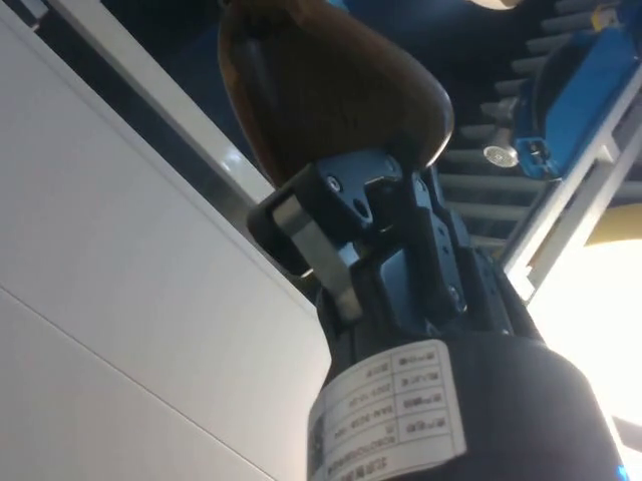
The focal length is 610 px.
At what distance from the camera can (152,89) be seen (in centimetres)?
168.5

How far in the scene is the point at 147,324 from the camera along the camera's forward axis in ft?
4.009

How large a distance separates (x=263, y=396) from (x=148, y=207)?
0.498m

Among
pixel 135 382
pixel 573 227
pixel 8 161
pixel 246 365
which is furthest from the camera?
pixel 573 227

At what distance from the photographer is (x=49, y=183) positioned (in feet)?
3.662

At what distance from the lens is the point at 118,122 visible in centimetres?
120.4

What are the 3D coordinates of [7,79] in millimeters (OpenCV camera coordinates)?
(-559, -305, 1091)

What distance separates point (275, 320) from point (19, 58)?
0.734 meters

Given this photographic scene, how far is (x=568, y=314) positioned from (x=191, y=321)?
1.245 meters

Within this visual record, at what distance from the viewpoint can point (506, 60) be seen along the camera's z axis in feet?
9.223

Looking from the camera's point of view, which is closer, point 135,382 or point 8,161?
point 8,161

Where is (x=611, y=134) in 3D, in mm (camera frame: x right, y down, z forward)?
(926, -375, 1976)

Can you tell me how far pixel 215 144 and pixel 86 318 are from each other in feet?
2.583

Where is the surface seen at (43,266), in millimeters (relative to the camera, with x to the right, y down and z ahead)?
(-501, 27, 1105)

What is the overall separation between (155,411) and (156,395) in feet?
0.103

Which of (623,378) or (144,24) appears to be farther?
(144,24)

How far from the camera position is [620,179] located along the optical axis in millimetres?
2022

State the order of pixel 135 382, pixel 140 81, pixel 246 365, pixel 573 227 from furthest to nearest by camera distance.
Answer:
pixel 573 227 → pixel 140 81 → pixel 246 365 → pixel 135 382

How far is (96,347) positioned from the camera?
1.161 m

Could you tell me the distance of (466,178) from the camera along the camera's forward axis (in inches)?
100.03

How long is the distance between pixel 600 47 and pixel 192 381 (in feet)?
5.098

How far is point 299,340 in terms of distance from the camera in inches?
57.18

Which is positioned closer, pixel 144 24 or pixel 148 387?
pixel 148 387
